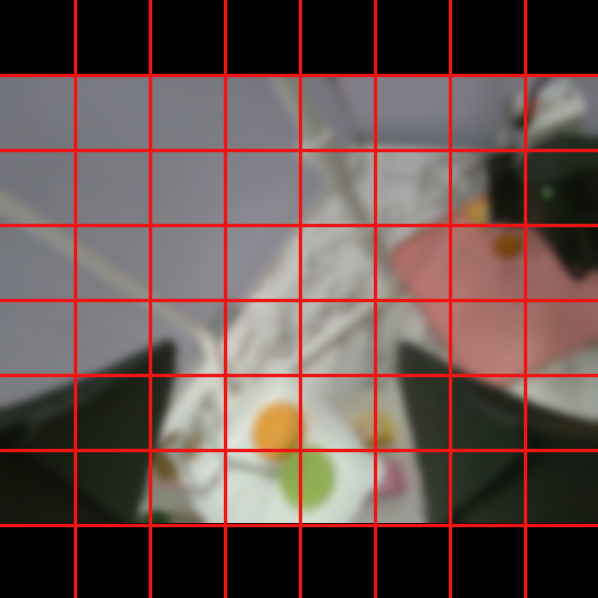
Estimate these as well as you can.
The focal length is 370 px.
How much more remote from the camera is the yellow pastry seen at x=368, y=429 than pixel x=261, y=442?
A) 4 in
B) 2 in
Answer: B)
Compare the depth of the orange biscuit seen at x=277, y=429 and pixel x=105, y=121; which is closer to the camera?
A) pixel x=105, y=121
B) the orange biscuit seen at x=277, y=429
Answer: B)
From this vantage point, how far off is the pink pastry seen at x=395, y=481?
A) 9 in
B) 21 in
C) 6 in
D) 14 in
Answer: D)
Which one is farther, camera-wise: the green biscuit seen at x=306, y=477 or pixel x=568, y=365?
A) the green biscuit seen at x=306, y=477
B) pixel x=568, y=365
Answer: B)
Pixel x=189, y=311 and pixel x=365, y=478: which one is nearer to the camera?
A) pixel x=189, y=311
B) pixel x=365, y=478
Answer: B)
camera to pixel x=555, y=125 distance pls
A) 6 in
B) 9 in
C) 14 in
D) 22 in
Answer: C)
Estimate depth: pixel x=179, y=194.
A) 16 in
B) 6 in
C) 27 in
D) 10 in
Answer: C)
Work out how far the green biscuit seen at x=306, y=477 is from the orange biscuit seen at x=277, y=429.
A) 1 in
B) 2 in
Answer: B)
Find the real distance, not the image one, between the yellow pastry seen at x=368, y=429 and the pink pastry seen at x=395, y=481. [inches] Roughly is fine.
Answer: 2 in.
